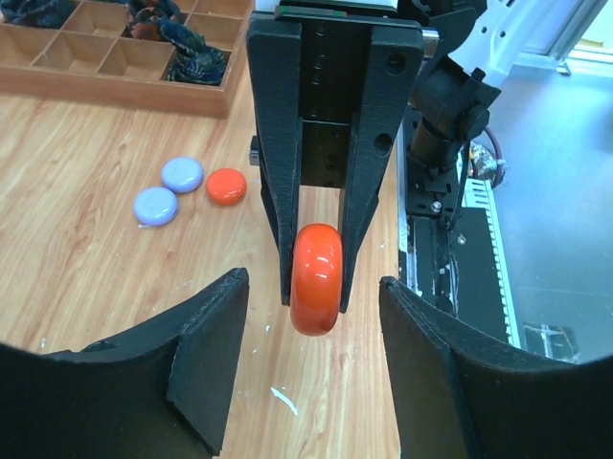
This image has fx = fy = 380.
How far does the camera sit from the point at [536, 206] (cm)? 49.3 centimetres.
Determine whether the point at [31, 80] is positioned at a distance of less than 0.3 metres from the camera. No.
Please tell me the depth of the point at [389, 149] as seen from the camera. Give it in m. 0.166 metres or so.
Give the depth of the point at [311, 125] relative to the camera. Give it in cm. Looks like 18.8 centimetres.
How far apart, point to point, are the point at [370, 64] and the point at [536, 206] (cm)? approx 44.4 centimetres
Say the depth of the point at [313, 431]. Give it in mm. The point at [313, 431] sits about 340 millimetres away.
